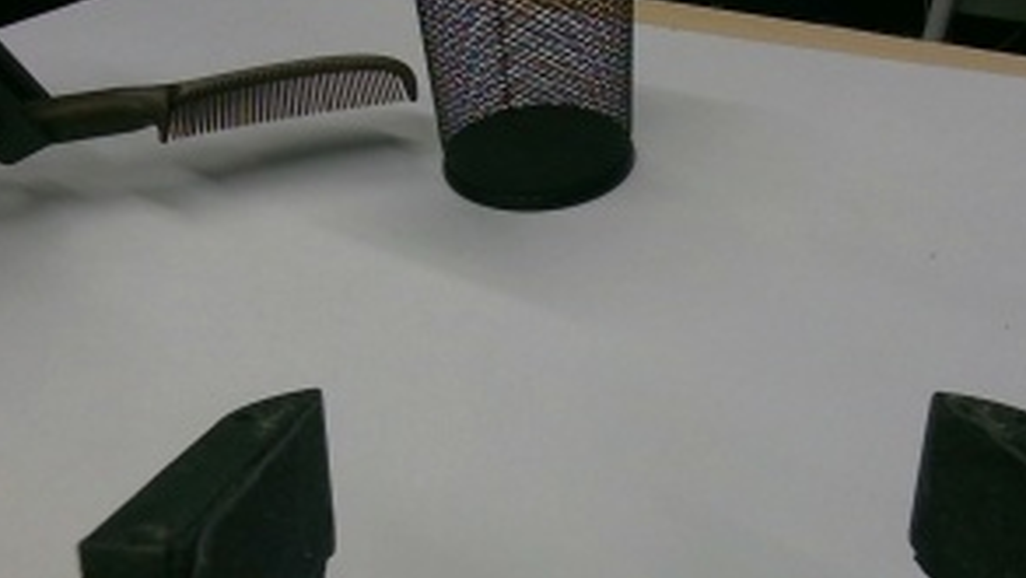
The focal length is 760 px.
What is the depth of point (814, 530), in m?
0.190
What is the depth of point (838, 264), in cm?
26.7
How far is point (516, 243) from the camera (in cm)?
28.8
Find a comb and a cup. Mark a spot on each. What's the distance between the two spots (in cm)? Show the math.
Comb: pixel (288, 89), depth ≈ 32.5 cm
Cup: pixel (520, 75), depth ≈ 26.6 cm
Difference across the image ≈ 10.4 cm
Depth difference = 32.5 − 26.6 = 5.9 cm
Straight-line distance = √(difference across the image² + depth difference²) = √(10.4² + 5.9²) = 12.0 cm
